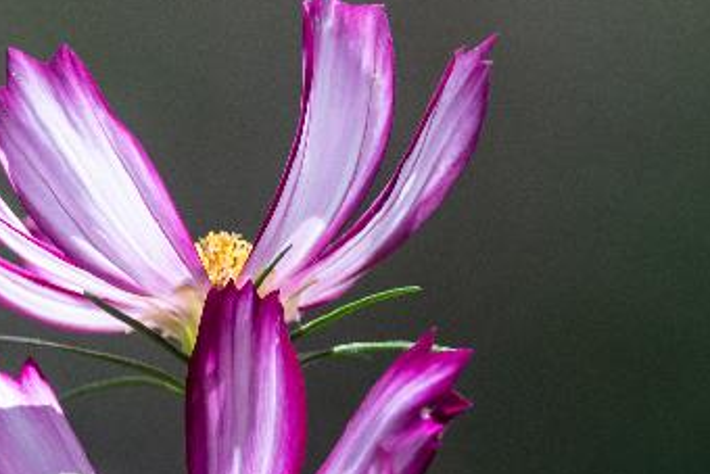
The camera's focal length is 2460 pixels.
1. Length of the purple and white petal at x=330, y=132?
approx. 1.3 in
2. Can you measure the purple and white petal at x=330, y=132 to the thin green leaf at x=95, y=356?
approx. 1.5 in
